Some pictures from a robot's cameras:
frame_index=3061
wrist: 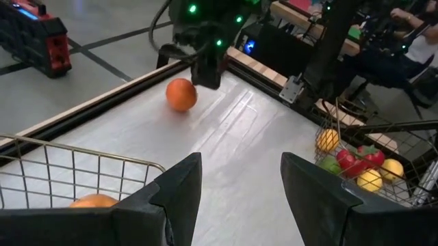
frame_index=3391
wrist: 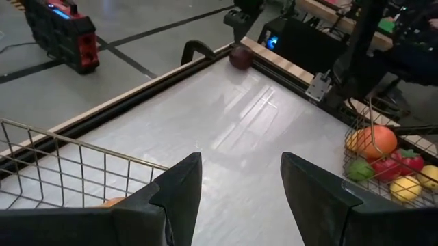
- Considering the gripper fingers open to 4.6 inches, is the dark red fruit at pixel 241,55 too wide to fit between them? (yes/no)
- no
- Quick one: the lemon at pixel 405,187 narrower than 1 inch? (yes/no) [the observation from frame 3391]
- no
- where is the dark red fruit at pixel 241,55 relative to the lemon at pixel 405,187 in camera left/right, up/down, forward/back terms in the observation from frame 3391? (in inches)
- 13.3 inches to the left, then 13.6 inches up, then 7.6 inches forward
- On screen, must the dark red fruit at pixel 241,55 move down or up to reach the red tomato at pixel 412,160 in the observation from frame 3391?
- down
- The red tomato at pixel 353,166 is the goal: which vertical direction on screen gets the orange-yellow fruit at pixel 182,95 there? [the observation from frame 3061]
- down
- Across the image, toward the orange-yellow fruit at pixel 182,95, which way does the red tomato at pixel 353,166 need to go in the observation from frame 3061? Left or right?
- left
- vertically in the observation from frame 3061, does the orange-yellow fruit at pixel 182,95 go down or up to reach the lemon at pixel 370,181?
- down
